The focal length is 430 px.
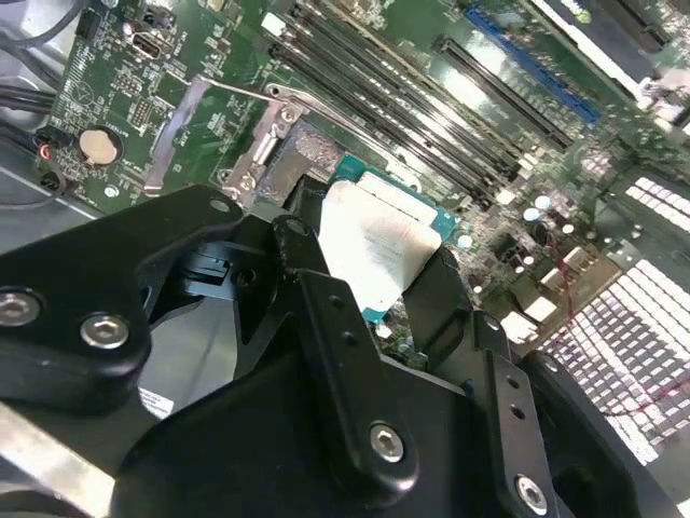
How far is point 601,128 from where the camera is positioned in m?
0.236

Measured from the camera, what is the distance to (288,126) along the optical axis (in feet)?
0.757

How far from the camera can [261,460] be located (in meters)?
0.061

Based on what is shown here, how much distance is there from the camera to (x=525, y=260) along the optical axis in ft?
0.862

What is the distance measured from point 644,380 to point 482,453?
17.0 cm

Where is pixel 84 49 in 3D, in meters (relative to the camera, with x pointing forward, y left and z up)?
(0.217, 0.133, 0.106)

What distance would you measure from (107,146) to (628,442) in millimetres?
300

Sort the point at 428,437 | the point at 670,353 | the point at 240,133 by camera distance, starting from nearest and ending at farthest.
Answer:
the point at 428,437
the point at 670,353
the point at 240,133

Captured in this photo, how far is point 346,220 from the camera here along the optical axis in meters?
0.143

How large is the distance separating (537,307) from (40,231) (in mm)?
285

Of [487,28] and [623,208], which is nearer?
[487,28]

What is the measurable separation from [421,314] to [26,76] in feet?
0.836

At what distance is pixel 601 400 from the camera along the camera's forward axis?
21.1 cm

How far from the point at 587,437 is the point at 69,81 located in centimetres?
27.3

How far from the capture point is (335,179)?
0.138m

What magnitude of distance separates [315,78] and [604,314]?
203 mm

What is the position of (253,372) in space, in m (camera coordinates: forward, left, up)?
(0.076, 0.016, -0.021)

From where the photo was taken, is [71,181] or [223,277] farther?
[71,181]

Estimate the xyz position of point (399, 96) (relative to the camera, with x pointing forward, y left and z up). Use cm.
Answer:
(22.6, -3.0, 8.4)

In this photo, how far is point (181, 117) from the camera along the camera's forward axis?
0.175 meters

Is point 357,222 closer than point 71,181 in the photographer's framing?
Yes

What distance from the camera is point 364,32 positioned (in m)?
0.211

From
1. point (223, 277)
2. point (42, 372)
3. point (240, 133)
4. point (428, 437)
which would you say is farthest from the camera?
point (240, 133)
